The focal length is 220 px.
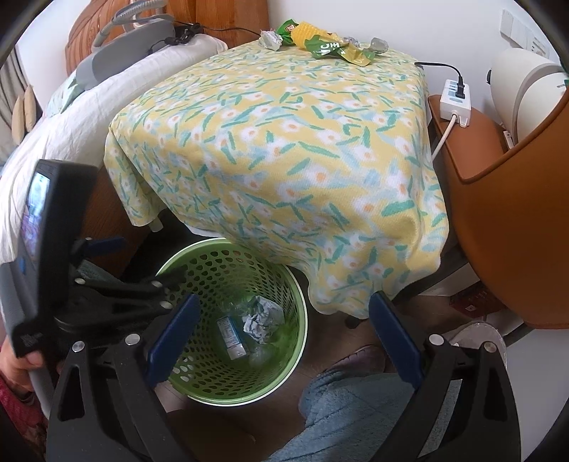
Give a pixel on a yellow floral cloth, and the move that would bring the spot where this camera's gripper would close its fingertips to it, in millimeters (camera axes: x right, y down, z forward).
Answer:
(285, 142), offset (-1, -99, 13)

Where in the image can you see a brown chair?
(498, 213)

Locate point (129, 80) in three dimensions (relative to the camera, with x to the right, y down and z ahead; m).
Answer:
(-0.270, -0.267, 0.237)

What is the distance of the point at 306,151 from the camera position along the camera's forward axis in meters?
0.138

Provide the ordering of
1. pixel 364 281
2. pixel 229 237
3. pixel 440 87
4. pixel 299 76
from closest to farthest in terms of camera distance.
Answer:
pixel 364 281, pixel 299 76, pixel 229 237, pixel 440 87

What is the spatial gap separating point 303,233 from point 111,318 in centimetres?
16.2

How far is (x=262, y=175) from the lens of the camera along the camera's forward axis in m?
0.154

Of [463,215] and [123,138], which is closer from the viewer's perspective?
[463,215]

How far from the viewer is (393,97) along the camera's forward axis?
182 mm

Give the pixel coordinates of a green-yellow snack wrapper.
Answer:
(320, 41)

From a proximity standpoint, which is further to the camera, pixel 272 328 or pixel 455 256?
pixel 272 328

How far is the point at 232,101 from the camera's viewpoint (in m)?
0.182

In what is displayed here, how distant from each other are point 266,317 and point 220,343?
0.139 meters

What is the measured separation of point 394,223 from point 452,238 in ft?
0.611

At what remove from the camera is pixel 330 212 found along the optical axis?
14.6cm

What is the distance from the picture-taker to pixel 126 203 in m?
0.287

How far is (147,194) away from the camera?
308mm

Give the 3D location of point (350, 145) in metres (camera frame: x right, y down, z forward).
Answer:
(0.046, -0.061, 0.137)

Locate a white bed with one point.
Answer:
[71,117]

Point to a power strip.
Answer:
(457, 100)

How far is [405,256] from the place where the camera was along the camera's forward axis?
0.129m

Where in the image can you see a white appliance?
(526,82)

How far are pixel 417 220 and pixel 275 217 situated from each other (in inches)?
4.56
